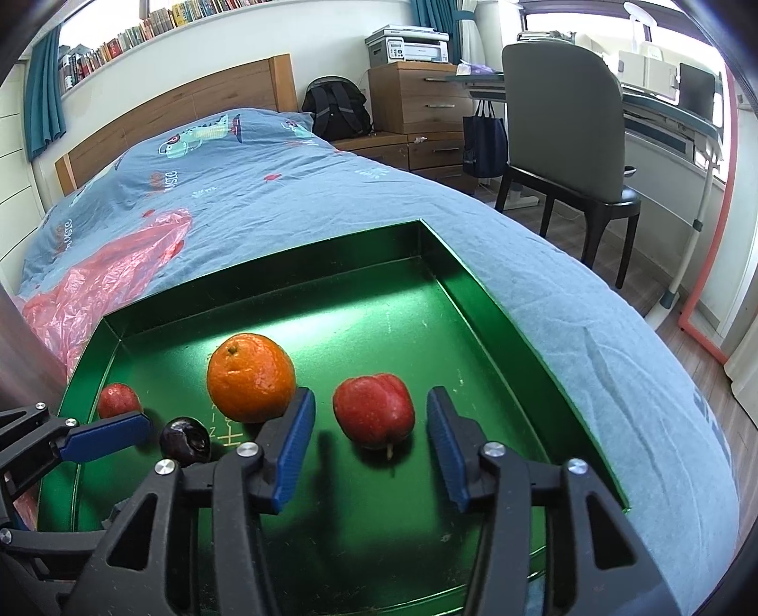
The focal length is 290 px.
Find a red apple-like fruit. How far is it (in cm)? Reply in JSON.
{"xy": [374, 410], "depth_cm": 10.7}
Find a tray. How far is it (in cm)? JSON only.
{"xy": [474, 285], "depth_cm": 15.1}
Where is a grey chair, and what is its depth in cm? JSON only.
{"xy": [564, 109], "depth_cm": 49.1}
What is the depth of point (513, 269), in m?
0.19
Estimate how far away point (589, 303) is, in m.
0.16
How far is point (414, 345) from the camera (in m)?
0.16
